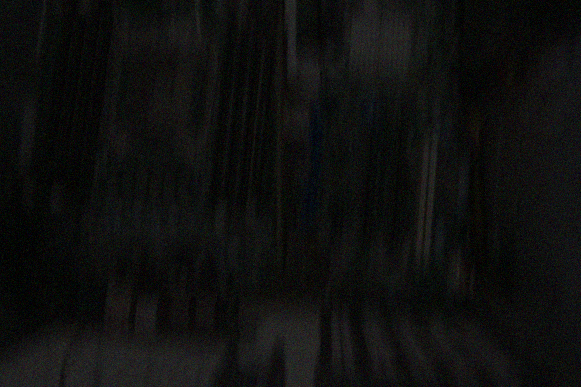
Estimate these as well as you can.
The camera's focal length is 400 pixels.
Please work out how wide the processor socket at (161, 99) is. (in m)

0.078m

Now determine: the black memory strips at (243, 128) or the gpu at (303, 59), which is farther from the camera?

the black memory strips

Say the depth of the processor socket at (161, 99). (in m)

0.296m

